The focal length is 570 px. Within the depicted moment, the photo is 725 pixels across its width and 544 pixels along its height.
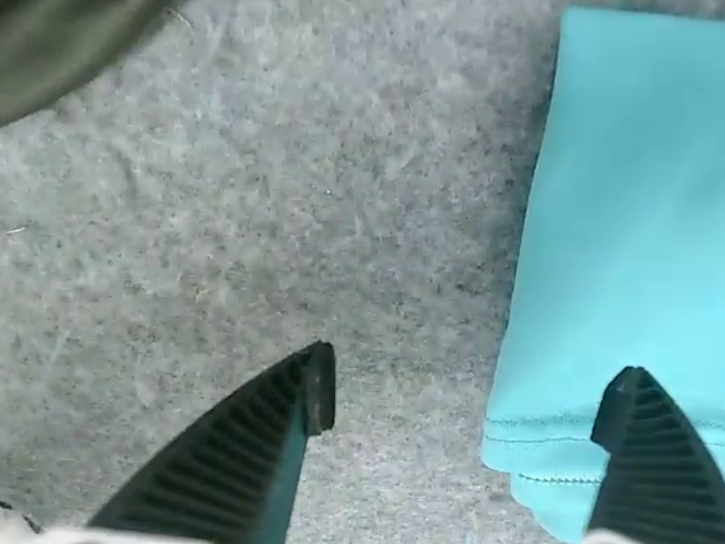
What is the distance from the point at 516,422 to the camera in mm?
194

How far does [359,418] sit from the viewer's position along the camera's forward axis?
0.228 m

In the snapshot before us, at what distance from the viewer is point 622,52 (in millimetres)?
157

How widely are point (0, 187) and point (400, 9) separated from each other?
0.462 feet

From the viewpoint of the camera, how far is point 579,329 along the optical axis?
182 mm

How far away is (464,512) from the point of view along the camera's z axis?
0.813 ft

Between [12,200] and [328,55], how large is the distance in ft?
0.378

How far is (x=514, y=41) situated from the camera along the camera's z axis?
0.555ft

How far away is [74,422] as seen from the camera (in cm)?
23.1

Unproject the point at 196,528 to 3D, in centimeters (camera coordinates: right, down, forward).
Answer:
(-2.3, 3.6, 8.2)

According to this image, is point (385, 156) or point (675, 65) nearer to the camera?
point (675, 65)

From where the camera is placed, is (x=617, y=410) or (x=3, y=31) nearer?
(x=617, y=410)

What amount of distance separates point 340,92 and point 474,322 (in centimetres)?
9.3

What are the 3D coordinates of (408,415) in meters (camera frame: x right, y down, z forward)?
(0.018, 0.057, 0.227)

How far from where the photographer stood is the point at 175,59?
0.174 meters

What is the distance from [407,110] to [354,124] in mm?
17

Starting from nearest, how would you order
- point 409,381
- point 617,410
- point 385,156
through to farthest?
1. point 617,410
2. point 385,156
3. point 409,381

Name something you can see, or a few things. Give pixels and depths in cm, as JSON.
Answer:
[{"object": "folded teal shirt", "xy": [649, 219], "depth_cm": 16.8}]
